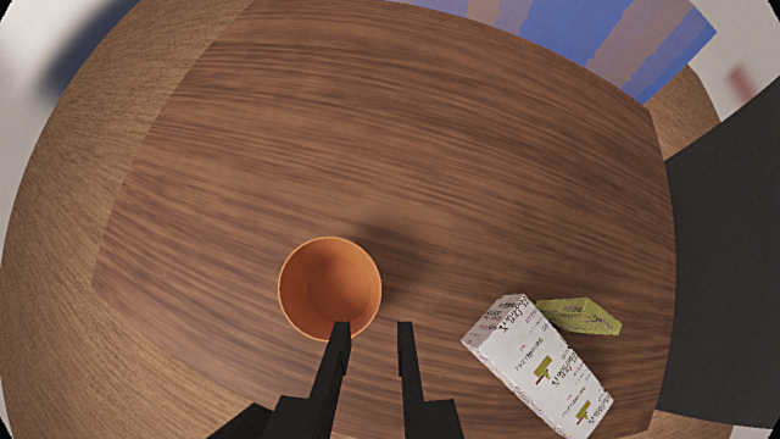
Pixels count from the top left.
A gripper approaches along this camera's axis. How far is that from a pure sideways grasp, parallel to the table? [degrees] 73 degrees
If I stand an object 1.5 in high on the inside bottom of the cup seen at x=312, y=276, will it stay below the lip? yes
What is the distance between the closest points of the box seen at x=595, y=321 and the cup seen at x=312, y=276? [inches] 6.5 in
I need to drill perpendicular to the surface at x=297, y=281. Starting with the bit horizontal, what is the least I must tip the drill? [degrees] 9 degrees
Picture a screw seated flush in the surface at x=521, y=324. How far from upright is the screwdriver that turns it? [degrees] 0 degrees
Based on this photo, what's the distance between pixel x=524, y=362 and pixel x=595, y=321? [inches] 2.9 in
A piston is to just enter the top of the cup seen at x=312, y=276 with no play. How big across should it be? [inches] 3.0 in
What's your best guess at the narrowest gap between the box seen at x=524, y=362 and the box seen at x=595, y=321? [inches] 0.6 in
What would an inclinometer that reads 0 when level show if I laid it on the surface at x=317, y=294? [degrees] 0 degrees
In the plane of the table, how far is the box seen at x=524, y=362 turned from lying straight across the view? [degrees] 47 degrees
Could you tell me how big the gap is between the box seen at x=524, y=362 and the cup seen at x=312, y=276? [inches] 3.5 in
